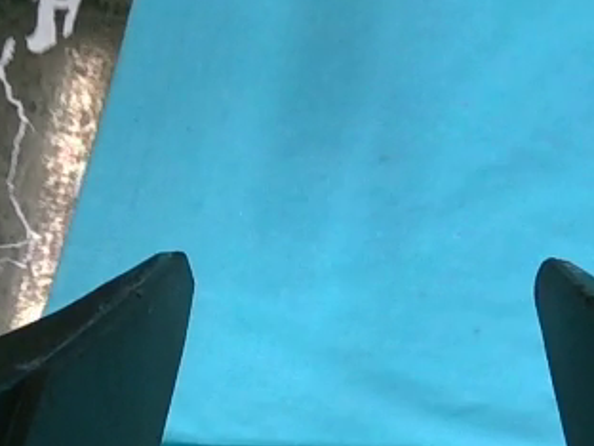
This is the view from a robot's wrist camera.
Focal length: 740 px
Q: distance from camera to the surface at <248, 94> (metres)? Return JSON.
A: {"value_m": 0.244}
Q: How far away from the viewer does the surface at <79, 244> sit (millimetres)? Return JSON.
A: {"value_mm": 254}
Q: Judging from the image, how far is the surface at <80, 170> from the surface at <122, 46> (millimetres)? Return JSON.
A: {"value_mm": 43}
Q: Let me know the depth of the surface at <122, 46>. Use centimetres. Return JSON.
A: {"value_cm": 23.9}
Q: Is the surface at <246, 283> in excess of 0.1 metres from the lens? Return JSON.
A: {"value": true}
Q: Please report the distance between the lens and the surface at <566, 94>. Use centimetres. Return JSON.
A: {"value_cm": 24.7}
